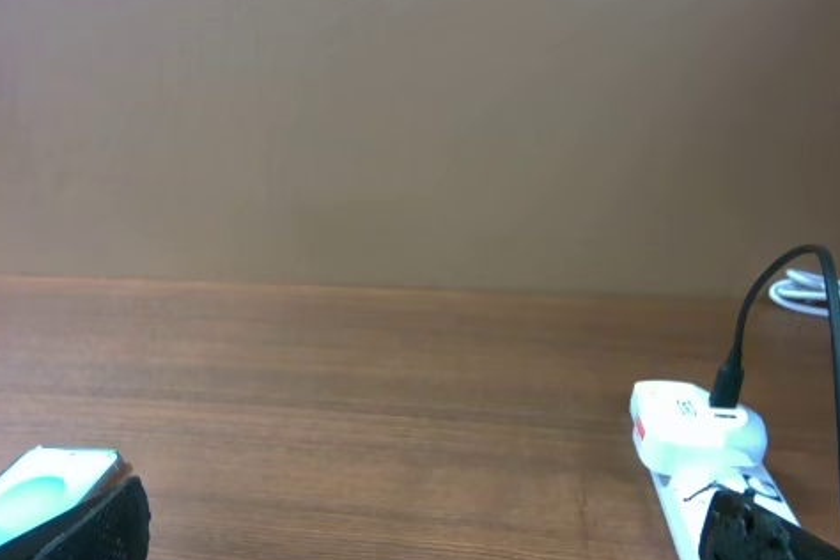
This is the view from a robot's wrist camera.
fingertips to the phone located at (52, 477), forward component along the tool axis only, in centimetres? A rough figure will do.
About 20 centimetres, forward only.
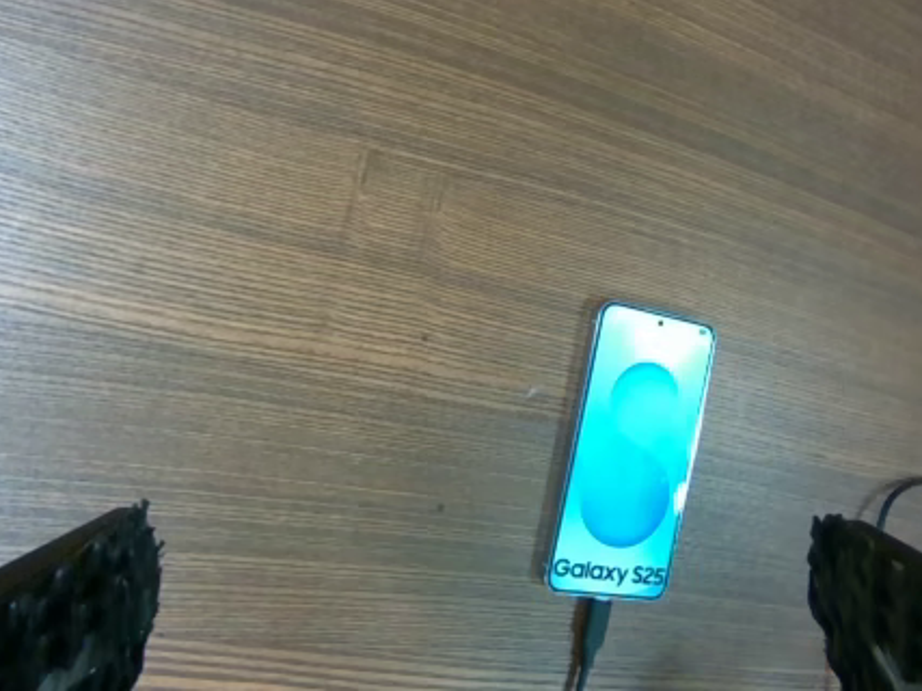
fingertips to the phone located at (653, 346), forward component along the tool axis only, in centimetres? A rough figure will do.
About 24 centimetres, forward only.
